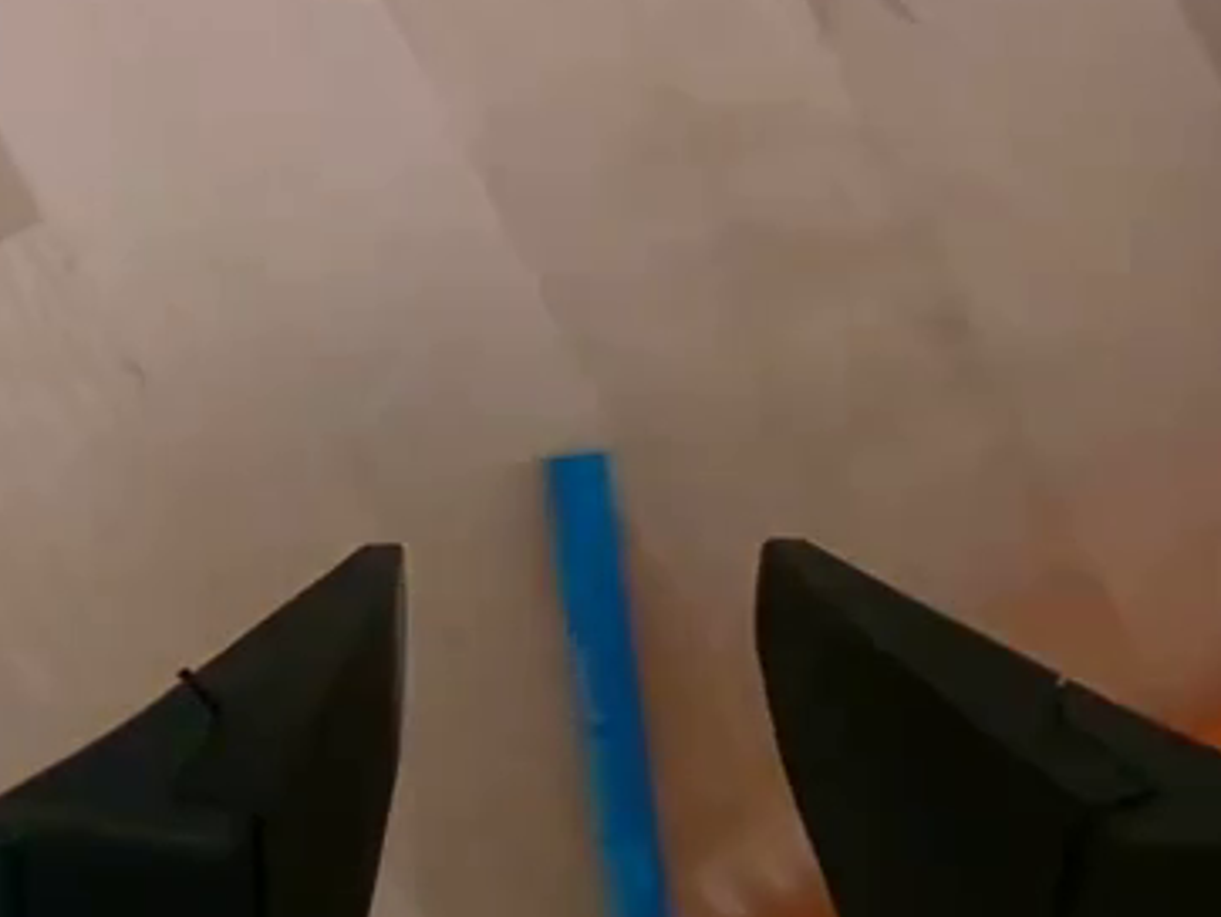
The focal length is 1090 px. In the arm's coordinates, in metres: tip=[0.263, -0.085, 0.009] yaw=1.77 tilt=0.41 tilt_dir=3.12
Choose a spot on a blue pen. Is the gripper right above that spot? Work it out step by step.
Blue pen: at (595, 733)
Spot straight below the gripper: (544, 559)
Gap right in the image: about 0.007 m
Gap up in the image: about -0.021 m
Image right, in the arm's axes = (cos(yaw), sin(yaw)) = (cos(1.77), sin(1.77)) = (-0.198, 0.980)
Image up, in the arm's axes = (-sin(yaw), cos(yaw)) = (-0.980, -0.198)
Move = gap right * image right + gap up * image up = 0.007 * (-0.198, 0.980) + (-0.021) * (-0.980, -0.198) = (0.019, 0.011) m
New position = tip + move = (0.263, -0.085) + (0.019, 0.011) = (0.282, -0.074) m
Length of the move = sqrt(0.019^2 + 0.011^2) = 0.022 m
Lined up (within 0.02 m)? 0.022 >= 0.02, so no
